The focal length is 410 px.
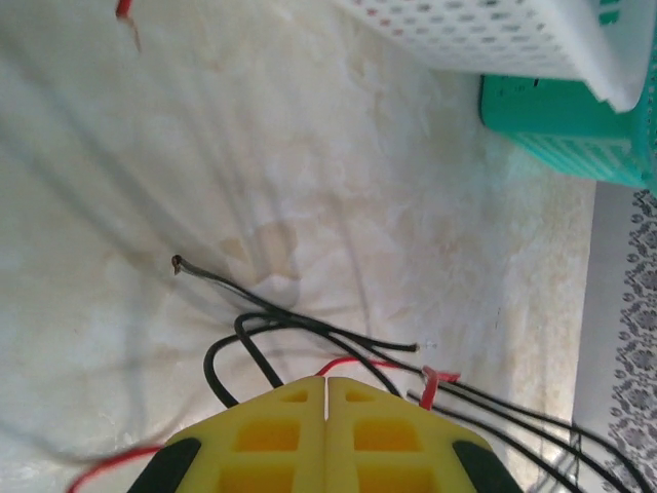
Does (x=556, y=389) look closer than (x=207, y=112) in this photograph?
No

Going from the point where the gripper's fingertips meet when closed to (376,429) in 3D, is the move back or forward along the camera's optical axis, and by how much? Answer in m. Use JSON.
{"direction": "back", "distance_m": 0.022}

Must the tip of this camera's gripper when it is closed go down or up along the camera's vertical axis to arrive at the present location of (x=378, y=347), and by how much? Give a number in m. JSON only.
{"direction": "down", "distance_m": 0.024}

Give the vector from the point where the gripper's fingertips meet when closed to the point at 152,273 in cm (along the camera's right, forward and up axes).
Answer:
(-6.0, 4.8, 2.6)

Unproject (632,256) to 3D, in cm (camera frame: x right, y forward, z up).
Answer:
(47.2, 60.5, -1.0)

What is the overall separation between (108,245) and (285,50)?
0.110 metres

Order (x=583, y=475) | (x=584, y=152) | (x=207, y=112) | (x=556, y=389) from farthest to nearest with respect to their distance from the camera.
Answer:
(x=583, y=475) → (x=556, y=389) → (x=584, y=152) → (x=207, y=112)

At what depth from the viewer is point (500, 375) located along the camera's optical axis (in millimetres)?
380

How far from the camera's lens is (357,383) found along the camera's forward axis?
0.282 feet

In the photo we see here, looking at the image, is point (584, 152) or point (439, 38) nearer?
point (439, 38)

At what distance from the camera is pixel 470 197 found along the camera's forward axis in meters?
0.307

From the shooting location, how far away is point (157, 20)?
135mm

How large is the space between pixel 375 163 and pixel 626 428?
66.0 centimetres

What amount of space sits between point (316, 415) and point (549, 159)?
0.354 m

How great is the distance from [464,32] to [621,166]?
16.5 cm

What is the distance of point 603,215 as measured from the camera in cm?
63.1

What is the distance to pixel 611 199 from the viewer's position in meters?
0.624

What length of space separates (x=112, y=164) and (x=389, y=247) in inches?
6.11

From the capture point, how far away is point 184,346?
0.153 m

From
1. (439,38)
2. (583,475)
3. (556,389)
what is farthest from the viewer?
(583,475)

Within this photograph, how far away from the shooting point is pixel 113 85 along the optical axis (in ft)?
0.420

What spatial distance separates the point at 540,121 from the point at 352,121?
0.142 m

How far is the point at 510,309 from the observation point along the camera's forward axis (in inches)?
15.18

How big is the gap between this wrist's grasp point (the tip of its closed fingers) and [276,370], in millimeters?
97

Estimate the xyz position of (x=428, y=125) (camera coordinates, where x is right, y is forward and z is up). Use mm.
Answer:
(68, 258, 79)

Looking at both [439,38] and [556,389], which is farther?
[556,389]

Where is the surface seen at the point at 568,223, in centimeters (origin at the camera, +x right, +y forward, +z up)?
(30.6, 49.8, 3.3)
